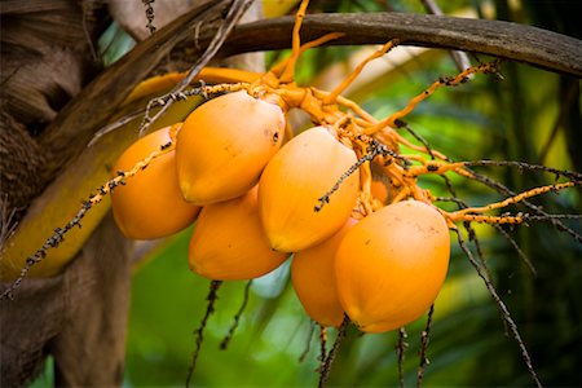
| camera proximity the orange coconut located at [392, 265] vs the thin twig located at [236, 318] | The orange coconut |
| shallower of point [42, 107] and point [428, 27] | Point [428, 27] |
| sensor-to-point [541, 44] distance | 196 cm |
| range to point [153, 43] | 221 cm |
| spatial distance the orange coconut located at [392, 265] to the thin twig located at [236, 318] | 47 cm |
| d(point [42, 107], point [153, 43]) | 32 cm |
